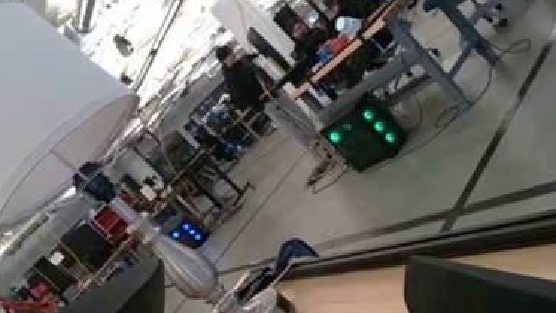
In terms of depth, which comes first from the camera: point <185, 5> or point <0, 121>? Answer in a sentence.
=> Point <0, 121> is the nearer one.
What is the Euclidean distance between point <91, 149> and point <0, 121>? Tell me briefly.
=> Roughly 0.11 metres in a straight line.
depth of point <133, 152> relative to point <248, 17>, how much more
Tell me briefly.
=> Close to 1.47 metres.
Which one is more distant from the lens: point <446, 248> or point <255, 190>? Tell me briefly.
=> Point <255, 190>.
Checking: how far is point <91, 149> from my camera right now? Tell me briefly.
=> Somewhere near 0.61 metres.
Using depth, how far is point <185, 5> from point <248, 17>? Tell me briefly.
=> Roughly 1.63 metres.
